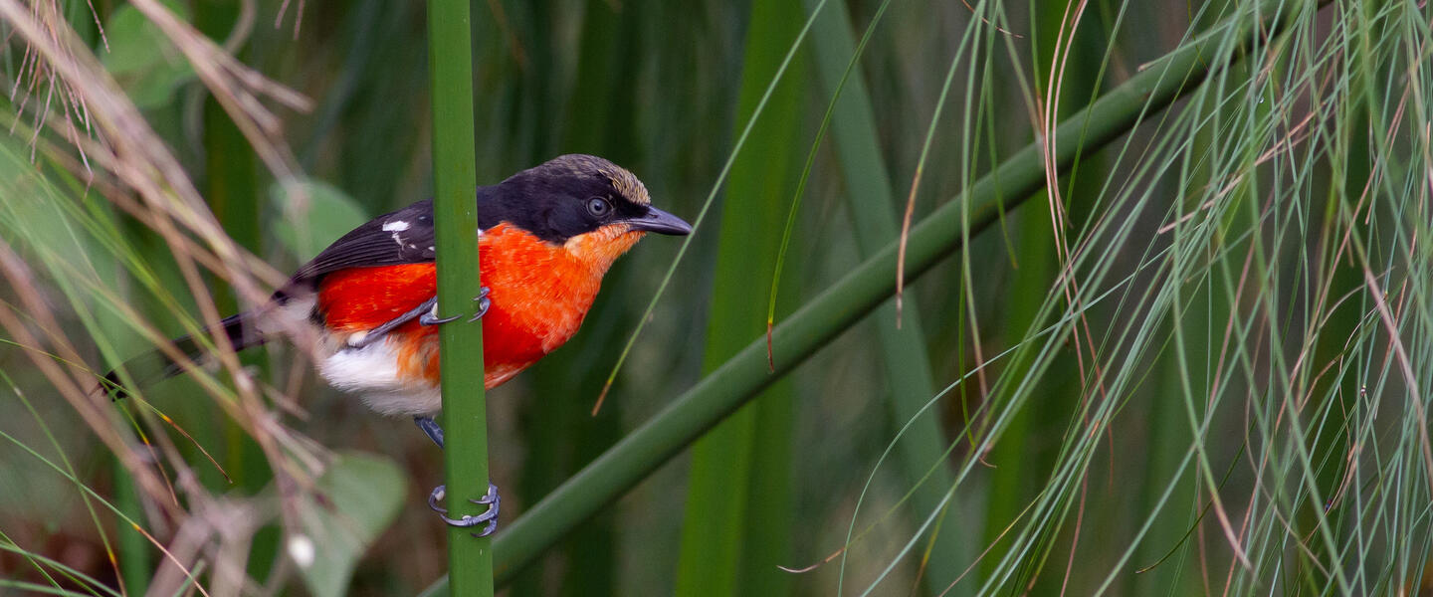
real length of the bird at <400, 293> (mm)	166
the bird at <400, 293> camera distance (mm)	487
